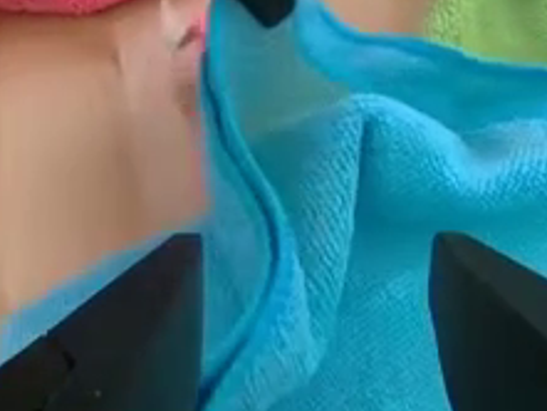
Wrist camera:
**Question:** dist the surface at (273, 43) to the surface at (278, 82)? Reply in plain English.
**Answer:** The segment joining the surface at (273, 43) and the surface at (278, 82) has a length of 1.2 centimetres.

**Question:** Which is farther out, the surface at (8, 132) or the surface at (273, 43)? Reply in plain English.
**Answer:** In terms of distance to the camera, between the surface at (8, 132) and the surface at (273, 43) the larger belongs to the surface at (8, 132).

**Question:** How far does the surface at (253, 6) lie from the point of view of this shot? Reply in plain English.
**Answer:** In camera coordinates, the surface at (253, 6) has a depth of 21.6 centimetres.

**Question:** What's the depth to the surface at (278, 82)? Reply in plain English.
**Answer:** Seen from the camera, the surface at (278, 82) lies at a depth of 22.6 centimetres.

